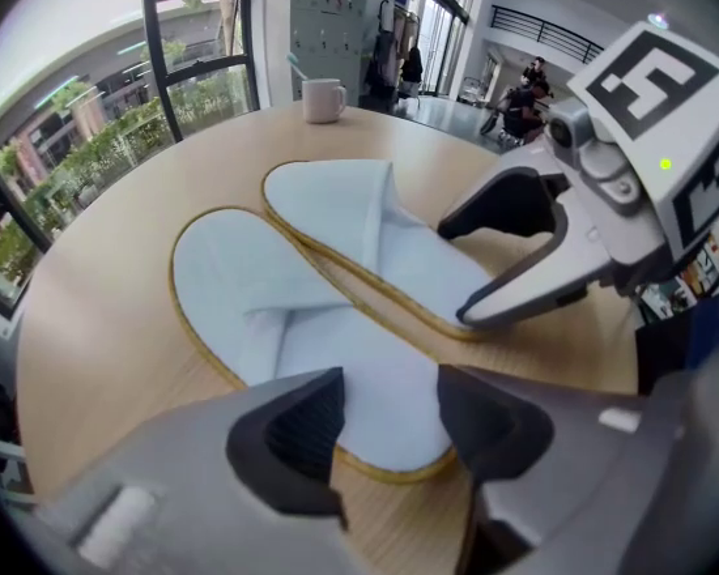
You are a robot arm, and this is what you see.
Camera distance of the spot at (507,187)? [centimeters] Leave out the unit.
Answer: 10.8
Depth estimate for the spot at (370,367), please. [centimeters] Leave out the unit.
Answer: 10.5
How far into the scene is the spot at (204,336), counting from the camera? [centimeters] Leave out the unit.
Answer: 11.7
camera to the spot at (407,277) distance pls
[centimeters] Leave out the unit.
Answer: 14.2
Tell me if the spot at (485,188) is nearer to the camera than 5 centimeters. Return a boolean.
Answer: false
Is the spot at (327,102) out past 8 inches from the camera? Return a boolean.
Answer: true
